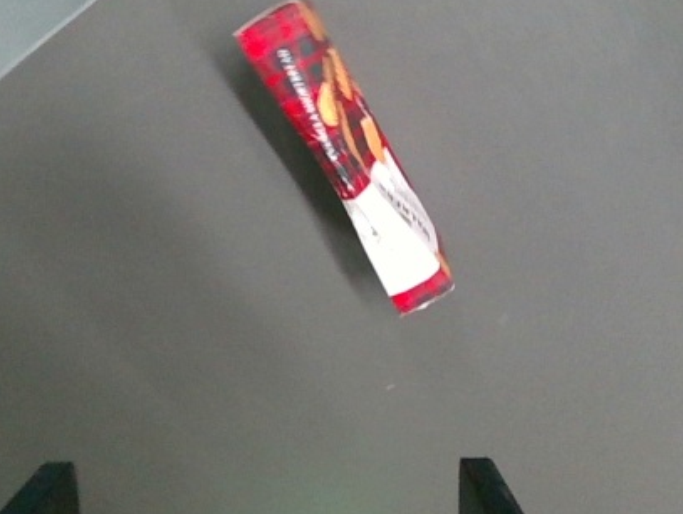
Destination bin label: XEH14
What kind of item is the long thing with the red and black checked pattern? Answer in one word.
Package

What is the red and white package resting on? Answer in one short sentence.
The package is resting on a plain grey surface.

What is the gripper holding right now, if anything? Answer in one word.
Nothing

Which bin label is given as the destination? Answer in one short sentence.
The destination bin label is XEH14.

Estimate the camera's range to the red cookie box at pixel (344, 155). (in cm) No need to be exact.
40

